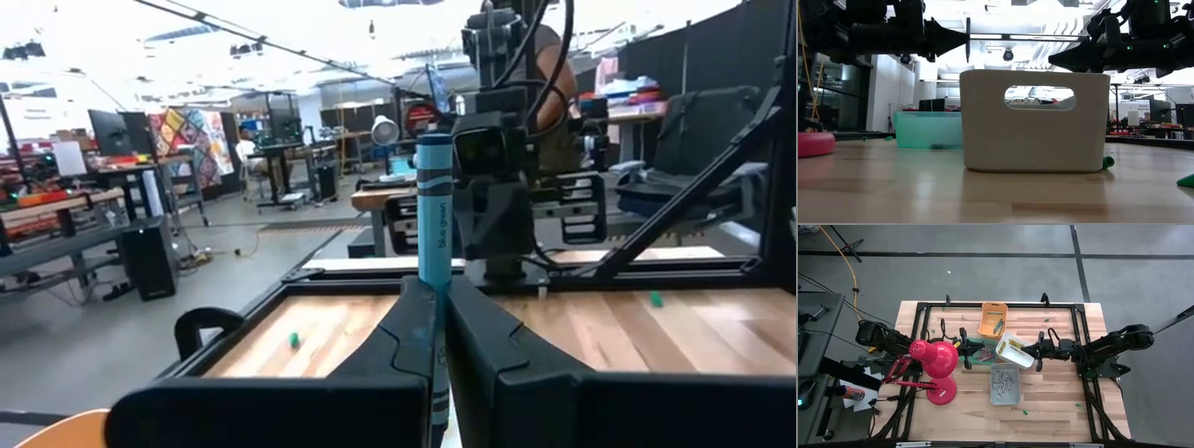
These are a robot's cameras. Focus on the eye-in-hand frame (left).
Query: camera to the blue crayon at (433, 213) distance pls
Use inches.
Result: 3.9 in
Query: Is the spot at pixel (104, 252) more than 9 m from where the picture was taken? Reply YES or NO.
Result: NO
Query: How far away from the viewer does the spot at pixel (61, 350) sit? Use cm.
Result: 244.8 cm
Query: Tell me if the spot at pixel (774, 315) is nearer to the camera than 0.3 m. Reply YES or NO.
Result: NO
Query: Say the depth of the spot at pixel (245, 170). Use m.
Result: 5.695 m
